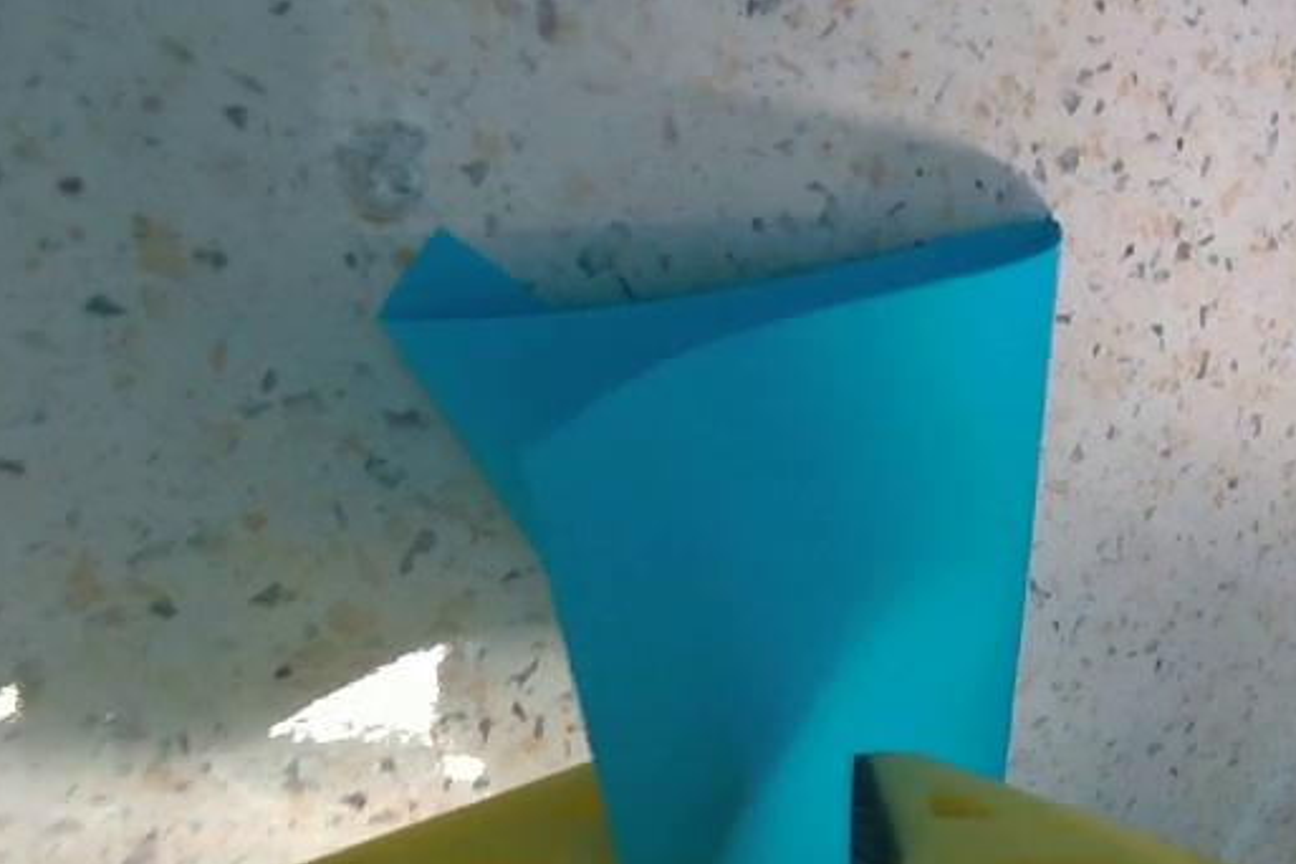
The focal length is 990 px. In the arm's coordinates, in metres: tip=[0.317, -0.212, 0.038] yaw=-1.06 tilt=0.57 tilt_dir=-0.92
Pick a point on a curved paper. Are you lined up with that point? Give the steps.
Curved paper: pixel (779, 491)
Where the gripper would land: (635, 648)
Offset right in the picture ~ 0.013 m
Offset up in the picture ~ 0.021 m
Picture right, in the arm's axes = (cos(yaw), sin(yaw)) = (cos(-1.06), sin(-1.06)) = (0.489, -0.872)
Picture up, in the arm's axes = (-sin(yaw), cos(yaw)) = (0.872, 0.489)
Move = offset right * picture right + offset up * picture up = 0.013 * (0.489, -0.872) + 0.021 * (0.872, 0.489) = (0.025, -0.001) m
Target = tip + move = (0.317, -0.212) + (0.025, -0.001) = (0.342, -0.213) m
Distance to move = sqrt(0.025**2 + (-0.001)**2) = 0.025 m
Lined up (within 0.02 m)? 0.025 >= 0.02, so no
